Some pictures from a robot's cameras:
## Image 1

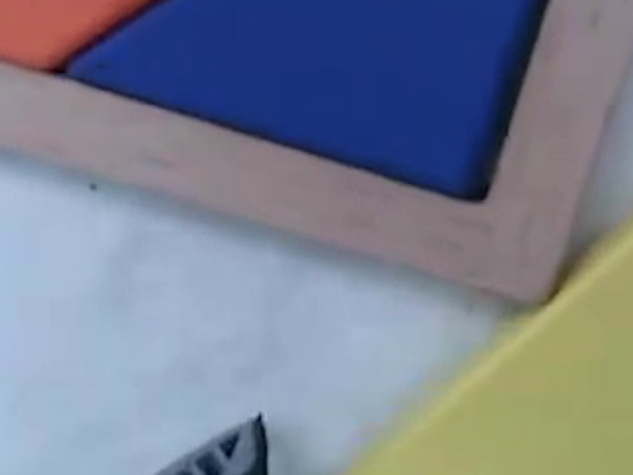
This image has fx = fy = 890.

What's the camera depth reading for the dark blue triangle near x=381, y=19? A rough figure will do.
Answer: Around 10 cm
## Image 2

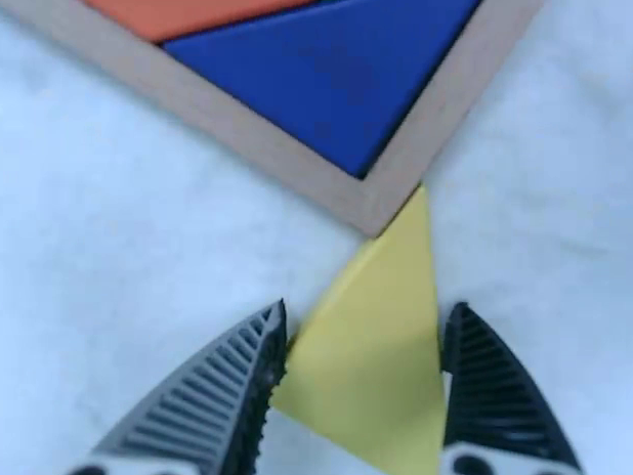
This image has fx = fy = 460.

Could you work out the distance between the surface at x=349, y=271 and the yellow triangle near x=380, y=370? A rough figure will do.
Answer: Around 3 cm
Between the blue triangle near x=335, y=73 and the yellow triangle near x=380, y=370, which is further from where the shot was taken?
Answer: The yellow triangle
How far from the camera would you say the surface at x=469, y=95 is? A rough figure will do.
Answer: Around 10 cm
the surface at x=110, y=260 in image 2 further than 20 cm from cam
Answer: Nope
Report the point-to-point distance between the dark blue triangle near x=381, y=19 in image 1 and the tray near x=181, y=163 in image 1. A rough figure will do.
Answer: Around 3 cm
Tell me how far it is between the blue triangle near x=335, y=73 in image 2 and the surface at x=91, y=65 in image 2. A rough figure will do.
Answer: Around 6 cm
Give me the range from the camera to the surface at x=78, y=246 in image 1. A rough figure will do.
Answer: Around 12 cm
